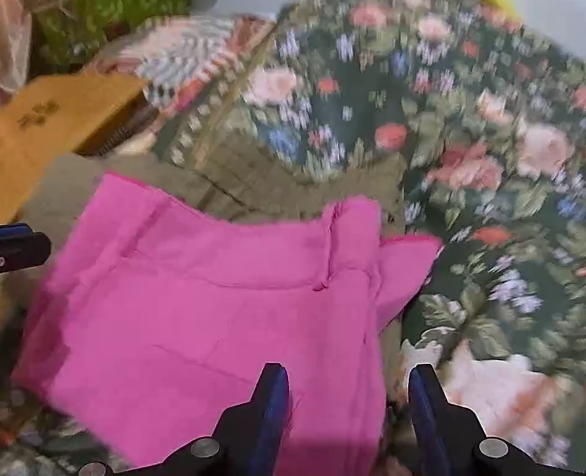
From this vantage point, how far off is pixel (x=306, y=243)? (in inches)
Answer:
Maybe 7.9 inches.
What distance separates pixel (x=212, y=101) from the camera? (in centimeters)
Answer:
Around 36.2 centimeters.
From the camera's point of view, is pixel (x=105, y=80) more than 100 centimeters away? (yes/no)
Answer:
No
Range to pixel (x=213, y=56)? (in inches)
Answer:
Maybe 25.2 inches.
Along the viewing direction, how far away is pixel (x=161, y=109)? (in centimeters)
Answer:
I'd estimate 57.5 centimeters.
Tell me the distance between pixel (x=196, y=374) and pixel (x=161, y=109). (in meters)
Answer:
Straight line: 0.518 meters.
